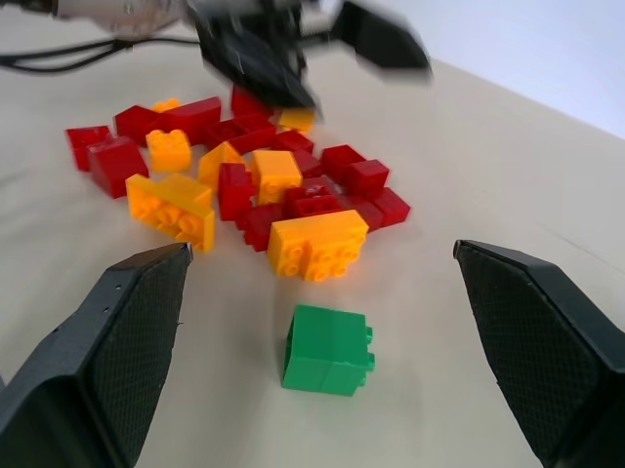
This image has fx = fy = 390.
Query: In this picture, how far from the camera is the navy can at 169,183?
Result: I don't see a navy can.
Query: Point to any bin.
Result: This photo doesn't show any bin.
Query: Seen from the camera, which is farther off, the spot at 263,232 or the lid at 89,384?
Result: The camera can't see the lid from here.
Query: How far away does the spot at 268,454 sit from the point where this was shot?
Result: 16.6 cm
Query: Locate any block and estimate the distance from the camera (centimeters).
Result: 329,349, 18.0 cm
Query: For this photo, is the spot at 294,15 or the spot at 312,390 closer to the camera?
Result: The spot at 312,390
